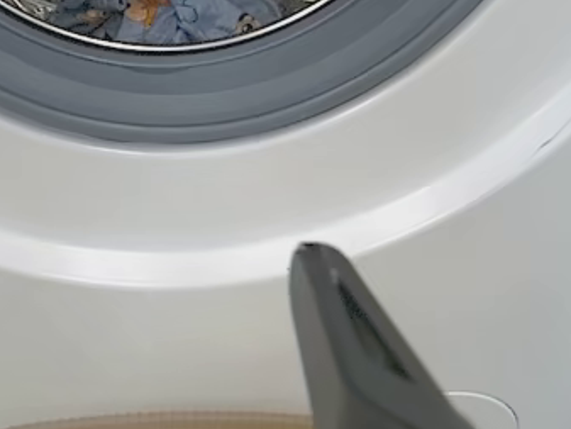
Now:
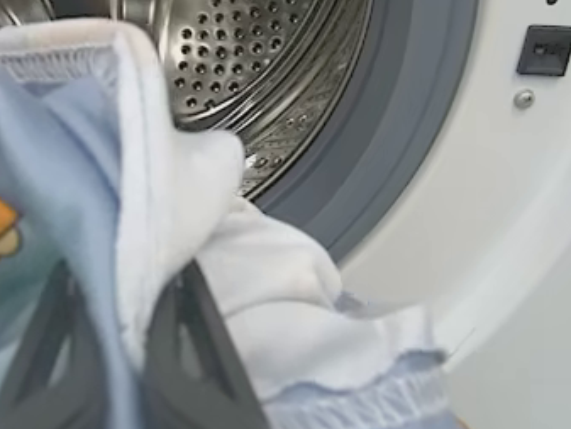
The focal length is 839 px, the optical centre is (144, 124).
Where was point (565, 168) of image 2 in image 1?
out of view
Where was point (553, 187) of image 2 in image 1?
out of view
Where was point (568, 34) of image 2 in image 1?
out of view
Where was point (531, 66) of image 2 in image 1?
out of view
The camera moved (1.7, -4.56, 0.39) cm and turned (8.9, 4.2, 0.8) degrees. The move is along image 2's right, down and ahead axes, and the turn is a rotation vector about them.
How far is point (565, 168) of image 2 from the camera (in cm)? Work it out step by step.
Match in image 1: out of view, so can't triangulate
Estimated depth ≈ 37.2 cm
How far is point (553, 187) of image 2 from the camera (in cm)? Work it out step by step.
Match in image 1: out of view, so can't triangulate
Estimated depth ≈ 37.6 cm
